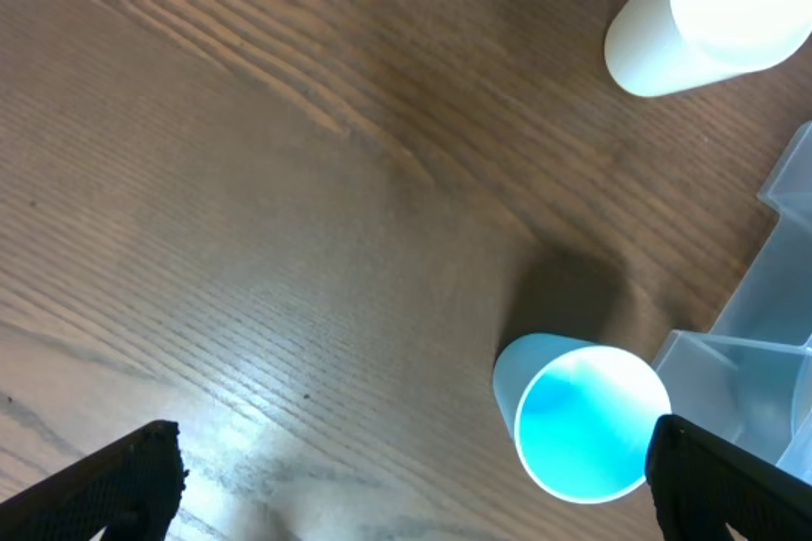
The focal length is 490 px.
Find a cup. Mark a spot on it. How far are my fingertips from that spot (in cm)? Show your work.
Where the fingertips would meet: pixel (399, 443), depth ≈ 9.5 cm
Cup: pixel (683, 44), depth ≈ 22.3 cm
Ahead = object depth - fingertip depth = 22.3 - 9.5 = 12.8 cm
Right of the fingertips ≈ 12.9 cm
Down from the fingertips ≈ -13.8 cm
Total distance = √(ahead² + right² + down²) = √(12.8² + 12.9² + (-13.8)²) = 22.8 cm
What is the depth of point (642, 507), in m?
0.326
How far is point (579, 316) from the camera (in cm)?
31.3
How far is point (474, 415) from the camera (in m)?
0.312
